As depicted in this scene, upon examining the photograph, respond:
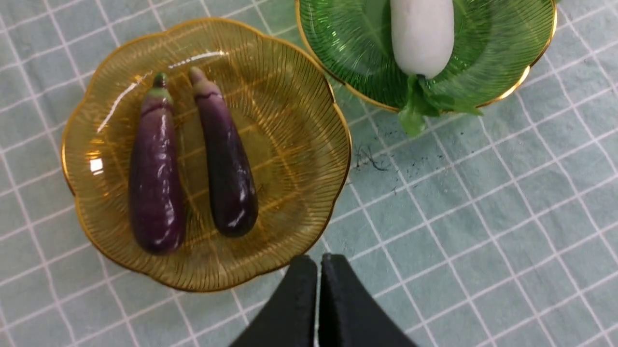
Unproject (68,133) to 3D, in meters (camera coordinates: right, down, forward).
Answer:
(-0.211, -0.040, 0.382)

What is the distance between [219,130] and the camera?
0.39 meters

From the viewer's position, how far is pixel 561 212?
0.41 m

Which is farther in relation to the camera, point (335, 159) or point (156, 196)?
point (335, 159)

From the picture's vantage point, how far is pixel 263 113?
1.404 ft

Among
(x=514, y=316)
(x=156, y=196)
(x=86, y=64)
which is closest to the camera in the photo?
(x=156, y=196)

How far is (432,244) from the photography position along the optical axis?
408mm

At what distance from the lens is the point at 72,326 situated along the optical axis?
1.278ft

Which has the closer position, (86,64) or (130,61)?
(130,61)

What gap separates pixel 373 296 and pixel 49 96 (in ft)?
1.20

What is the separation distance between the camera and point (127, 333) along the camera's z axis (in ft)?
1.28

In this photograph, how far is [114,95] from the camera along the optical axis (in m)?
0.40

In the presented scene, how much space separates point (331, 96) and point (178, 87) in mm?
148

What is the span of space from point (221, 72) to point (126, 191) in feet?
0.48

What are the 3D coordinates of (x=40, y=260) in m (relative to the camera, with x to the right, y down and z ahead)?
(-0.247, 0.074, 0.400)

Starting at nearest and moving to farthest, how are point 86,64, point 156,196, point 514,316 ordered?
point 156,196, point 514,316, point 86,64

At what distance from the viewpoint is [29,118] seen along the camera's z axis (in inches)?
16.71

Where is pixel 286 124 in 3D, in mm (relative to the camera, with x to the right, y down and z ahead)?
(-24, -54, 426)

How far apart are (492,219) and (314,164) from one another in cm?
17.6

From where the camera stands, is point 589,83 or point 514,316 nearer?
point 514,316

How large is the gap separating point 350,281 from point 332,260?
14 millimetres

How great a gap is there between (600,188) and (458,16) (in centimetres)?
21.9

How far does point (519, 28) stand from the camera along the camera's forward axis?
434mm
